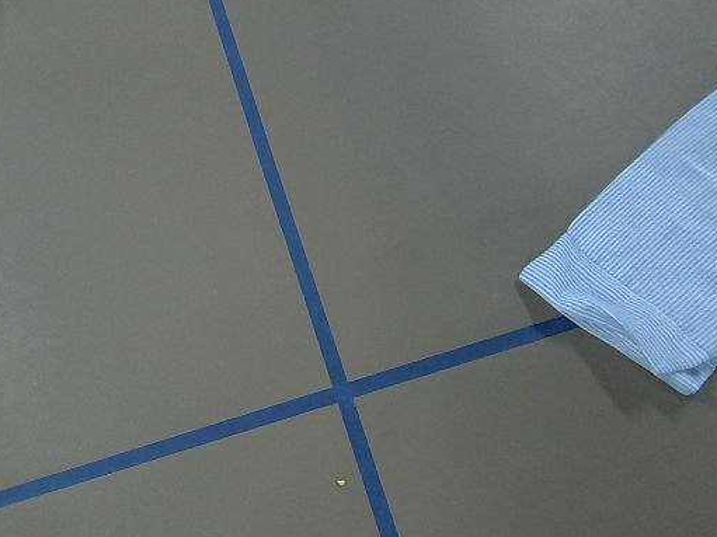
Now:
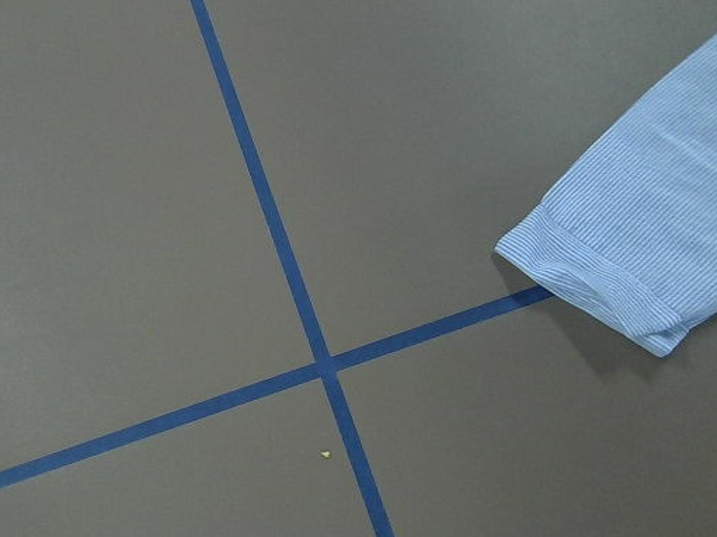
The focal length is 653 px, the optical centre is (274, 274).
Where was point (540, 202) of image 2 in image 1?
[567, 230]
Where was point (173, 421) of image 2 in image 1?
[185, 443]
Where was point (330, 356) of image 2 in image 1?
[348, 382]
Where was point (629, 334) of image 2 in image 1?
[655, 371]
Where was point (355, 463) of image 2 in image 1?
[371, 493]
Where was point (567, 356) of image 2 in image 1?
[590, 391]
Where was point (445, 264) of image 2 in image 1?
[467, 290]
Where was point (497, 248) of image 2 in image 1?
[521, 277]
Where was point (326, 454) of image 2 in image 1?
[341, 483]
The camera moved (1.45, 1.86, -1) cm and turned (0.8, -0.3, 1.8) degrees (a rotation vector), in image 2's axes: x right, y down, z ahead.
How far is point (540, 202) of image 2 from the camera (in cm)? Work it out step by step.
Same point in image 1: (567, 230)
Lens distortion: small
Without the rotation = (567, 230) rotated by (-0.8, 0.3, -1.8) degrees = (569, 230)
Parallax in x = 569 - 540 = 29 px
Pixels from centre = 569 - 274 = 295 px
Depth = (focal length · move right - pixels from centre · move ahead) / parallax = (653 · 1.45 - 295 · (-1)) / 29 = (946.85 - (-295)) / 29 = 1241.85 / 29 = 42.8 cm
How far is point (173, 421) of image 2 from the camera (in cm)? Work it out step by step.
Same point in image 1: (185, 443)
Lens distortion: small
Without the rotation = (185, 443) rotated by (-0.8, 0.3, -1.8) degrees = (194, 455)
Parallax in y = 455 - 421 = 34 px
Pixels from centre = 455 - 274 = 181 px
Depth = (focal length · move down - pixels from centre · move ahead) / parallax = (653 · 1.86 - 181 · (-1)) / 34 = (1214.58 - (-181)) / 34 = 1395.58 / 34 = 41.0 cm
